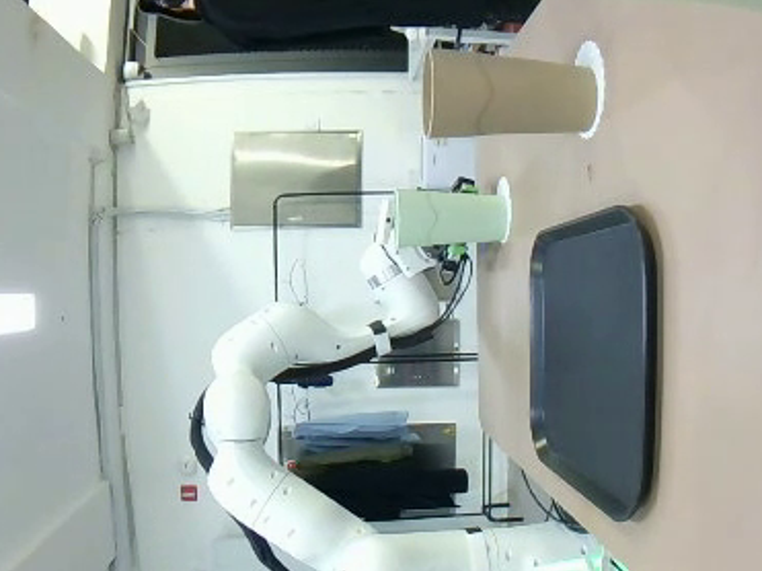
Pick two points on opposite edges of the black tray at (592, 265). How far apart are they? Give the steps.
Actual size ≈ 26.2 cm
Edges: (593, 216), (593, 502)
Size in the image = 502 − 216 = 286 px
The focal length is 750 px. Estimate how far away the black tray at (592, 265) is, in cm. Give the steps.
Distance from the camera = focal length × actual size ÷ size in the image = 750 × 26.2 ÷ 286 = 68.7 cm
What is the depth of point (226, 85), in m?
4.271
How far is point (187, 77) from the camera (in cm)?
422.8
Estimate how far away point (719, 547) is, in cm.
45.8
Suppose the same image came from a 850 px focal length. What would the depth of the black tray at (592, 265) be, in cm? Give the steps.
Distance from the camera = focal length × actual size ÷ size in the image = 850 × 26.2 ÷ 286 = 77.9 cm
